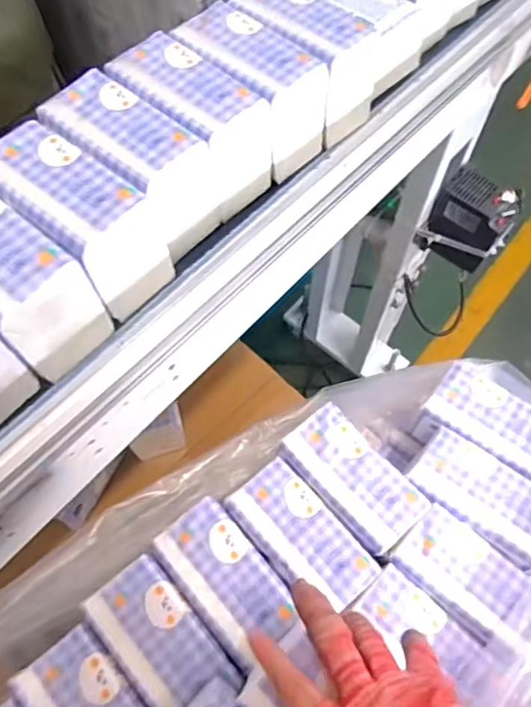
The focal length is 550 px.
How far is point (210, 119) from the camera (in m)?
0.411
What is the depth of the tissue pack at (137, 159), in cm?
41.7
